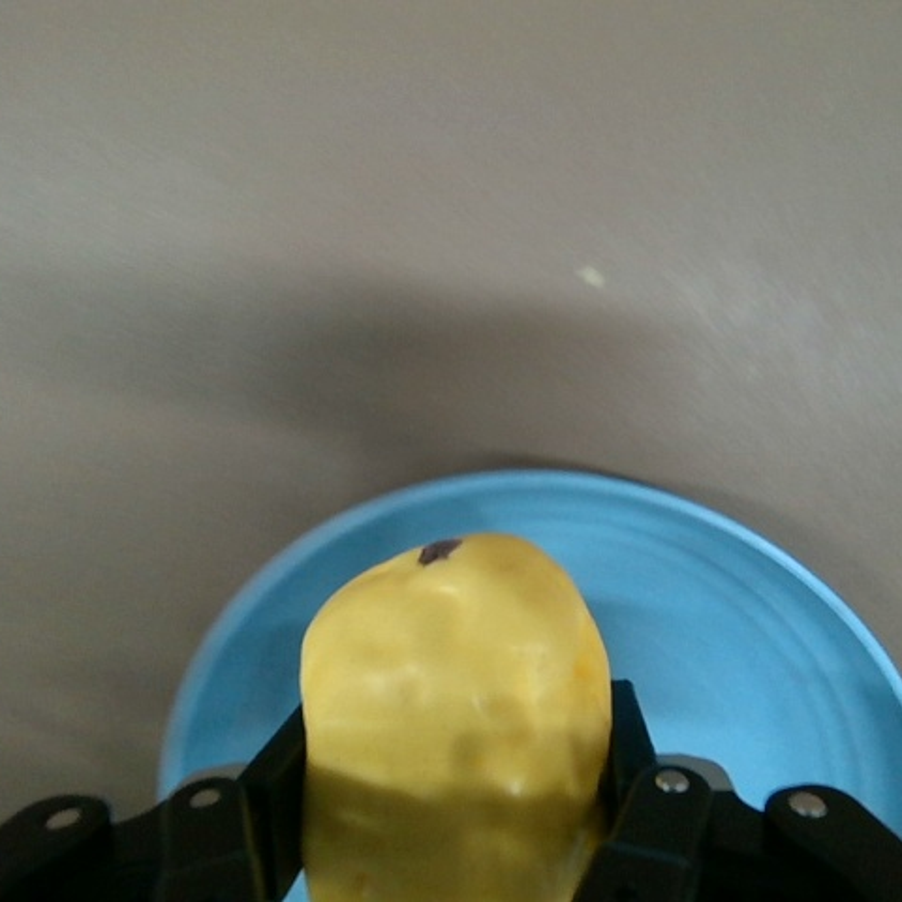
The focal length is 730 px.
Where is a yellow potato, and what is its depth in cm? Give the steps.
Position in the image: (457, 662)
Endpoints: (305, 717), (609, 717)
Size in pixels = 609 - 305 = 304 px
Physical size ≈ 5.1 cm
Distance = focal length · physical size / size in pixels = 730 · 5.1 / 304 = 12.2 cm
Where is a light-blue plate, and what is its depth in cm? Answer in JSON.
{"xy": [758, 671], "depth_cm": 18.3}
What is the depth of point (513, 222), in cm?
18.2
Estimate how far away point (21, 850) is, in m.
0.099
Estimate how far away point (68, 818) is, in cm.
10.5
